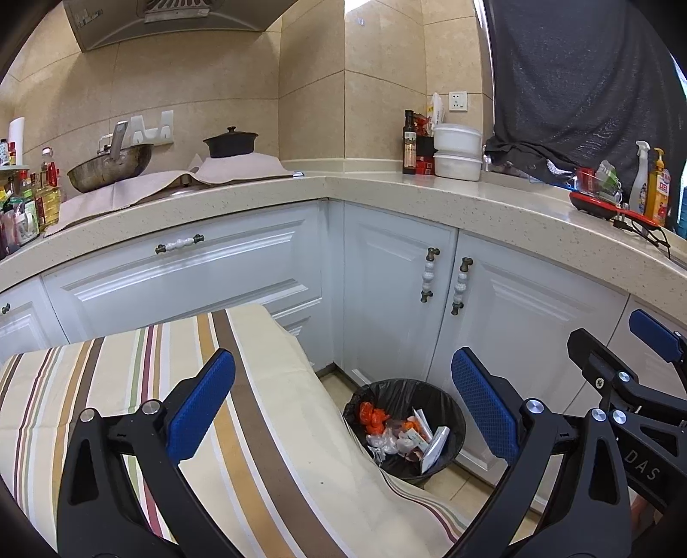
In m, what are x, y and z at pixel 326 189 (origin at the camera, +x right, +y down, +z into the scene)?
(-0.048, -0.240, 0.689)

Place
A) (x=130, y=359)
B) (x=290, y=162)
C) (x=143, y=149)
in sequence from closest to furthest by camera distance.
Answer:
(x=130, y=359)
(x=143, y=149)
(x=290, y=162)

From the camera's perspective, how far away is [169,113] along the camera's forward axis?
67.0 centimetres

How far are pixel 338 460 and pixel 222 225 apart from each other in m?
0.533

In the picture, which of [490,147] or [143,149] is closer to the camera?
[143,149]

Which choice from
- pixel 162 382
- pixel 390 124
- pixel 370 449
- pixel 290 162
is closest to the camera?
pixel 162 382

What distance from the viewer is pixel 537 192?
0.683 meters

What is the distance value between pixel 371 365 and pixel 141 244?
72.5cm

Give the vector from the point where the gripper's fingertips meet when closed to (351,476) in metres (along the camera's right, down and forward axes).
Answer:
(0.007, 0.159, 0.075)

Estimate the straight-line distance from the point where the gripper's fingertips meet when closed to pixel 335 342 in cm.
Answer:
84.3

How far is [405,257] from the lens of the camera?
22.53 inches

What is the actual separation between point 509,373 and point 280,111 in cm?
128.5

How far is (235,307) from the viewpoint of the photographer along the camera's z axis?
487 mm

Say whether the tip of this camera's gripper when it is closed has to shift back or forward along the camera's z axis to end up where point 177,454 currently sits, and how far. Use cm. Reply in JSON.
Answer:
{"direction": "back", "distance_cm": 7.5}

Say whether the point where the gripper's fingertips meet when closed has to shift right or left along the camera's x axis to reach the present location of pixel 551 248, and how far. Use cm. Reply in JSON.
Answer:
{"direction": "right", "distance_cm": 29.8}

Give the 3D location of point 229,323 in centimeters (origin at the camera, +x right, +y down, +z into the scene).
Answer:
(-20.6, 8.2, 44.0)

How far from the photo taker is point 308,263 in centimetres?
76.9

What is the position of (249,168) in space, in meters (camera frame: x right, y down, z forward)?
(-0.272, -0.312, 0.676)

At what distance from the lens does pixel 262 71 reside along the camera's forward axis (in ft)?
2.943

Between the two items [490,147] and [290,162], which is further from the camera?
[290,162]

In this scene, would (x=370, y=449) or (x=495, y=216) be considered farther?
(x=370, y=449)

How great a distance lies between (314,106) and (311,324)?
0.785 metres

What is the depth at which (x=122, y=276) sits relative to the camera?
17.20 inches

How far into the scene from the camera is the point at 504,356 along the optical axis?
1.409ft

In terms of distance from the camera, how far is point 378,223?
2.004 ft

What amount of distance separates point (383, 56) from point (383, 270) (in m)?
0.795

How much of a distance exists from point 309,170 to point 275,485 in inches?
38.04
